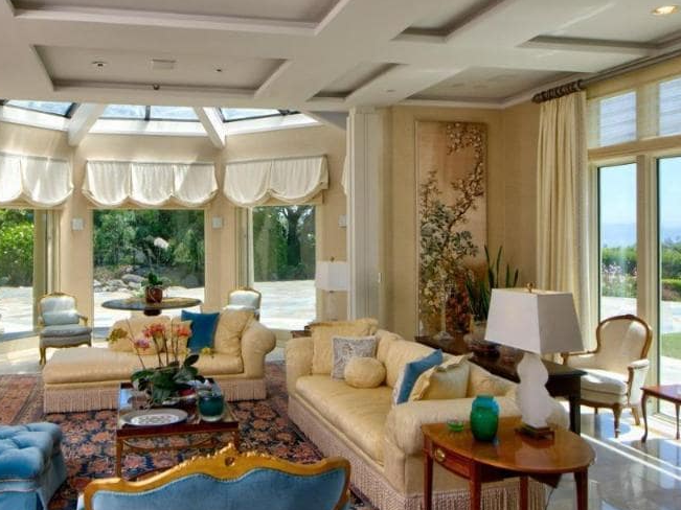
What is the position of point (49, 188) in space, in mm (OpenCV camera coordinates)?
(-4337, -992, 8265)

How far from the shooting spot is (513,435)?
10.4 feet

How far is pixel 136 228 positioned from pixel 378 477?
6994 mm

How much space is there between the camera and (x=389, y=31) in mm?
4374

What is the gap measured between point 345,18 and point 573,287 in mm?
3771

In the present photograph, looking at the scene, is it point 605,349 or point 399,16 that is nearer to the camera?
point 399,16

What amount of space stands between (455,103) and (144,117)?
468 cm

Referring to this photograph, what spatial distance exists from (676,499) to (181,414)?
3.19 meters

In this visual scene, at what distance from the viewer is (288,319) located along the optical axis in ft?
31.0

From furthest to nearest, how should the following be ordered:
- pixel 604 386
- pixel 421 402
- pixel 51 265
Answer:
pixel 51 265
pixel 604 386
pixel 421 402

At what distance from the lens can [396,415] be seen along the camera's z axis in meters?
3.39

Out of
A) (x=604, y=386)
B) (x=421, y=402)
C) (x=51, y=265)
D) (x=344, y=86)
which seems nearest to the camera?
(x=421, y=402)

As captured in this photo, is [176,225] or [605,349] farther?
[176,225]

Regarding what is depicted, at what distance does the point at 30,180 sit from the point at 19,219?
73 cm

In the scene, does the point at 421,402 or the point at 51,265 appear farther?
the point at 51,265

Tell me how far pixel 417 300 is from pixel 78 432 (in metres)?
4.11

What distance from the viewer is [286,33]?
4353mm

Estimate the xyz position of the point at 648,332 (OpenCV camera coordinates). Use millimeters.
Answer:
(2625, 672, 5542)

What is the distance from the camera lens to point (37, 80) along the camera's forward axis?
17.1ft

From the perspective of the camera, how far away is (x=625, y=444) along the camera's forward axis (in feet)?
16.6

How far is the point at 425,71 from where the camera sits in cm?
561

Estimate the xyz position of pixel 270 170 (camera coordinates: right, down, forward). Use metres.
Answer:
(-1.10, -1.29, 8.91)

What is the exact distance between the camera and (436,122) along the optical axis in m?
7.27
